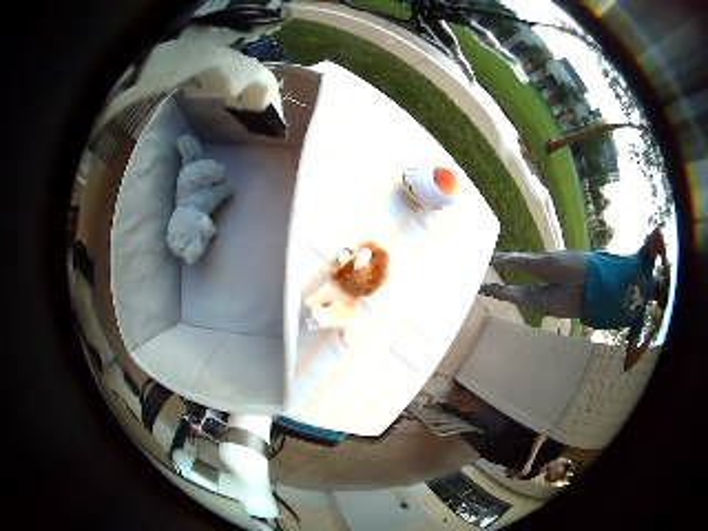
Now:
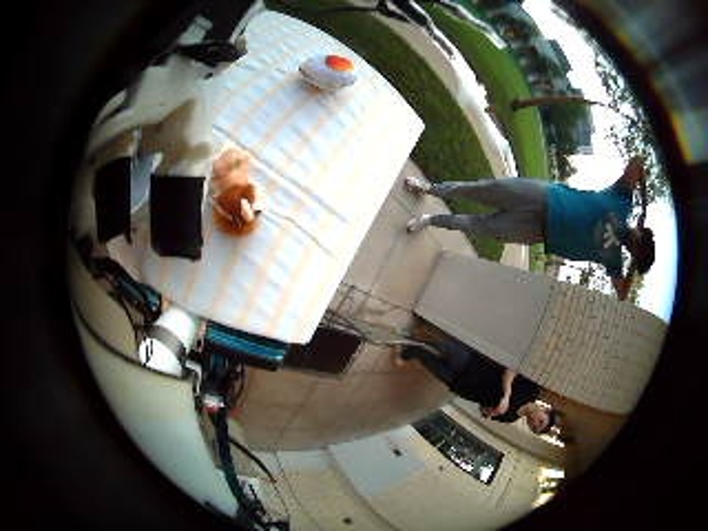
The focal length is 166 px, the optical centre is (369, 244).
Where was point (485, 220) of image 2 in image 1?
[536, 293]
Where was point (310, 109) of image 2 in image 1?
[412, 232]
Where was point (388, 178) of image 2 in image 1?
[472, 294]
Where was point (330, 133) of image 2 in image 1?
[430, 259]
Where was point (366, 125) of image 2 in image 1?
[458, 242]
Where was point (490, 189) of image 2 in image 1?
[542, 263]
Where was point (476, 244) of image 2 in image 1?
[522, 306]
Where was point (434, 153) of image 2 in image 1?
hidden
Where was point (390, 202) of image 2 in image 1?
hidden
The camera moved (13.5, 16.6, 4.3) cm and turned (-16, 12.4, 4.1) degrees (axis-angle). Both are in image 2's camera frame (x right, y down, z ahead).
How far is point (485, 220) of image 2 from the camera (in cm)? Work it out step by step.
In image 1: (536, 293)
Lens distortion: too large to triangulate
Depth ≈ 93.4 cm
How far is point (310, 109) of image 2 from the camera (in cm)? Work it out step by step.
In image 1: (412, 232)
Lens distortion: too large to triangulate
Depth ≈ 27.7 cm
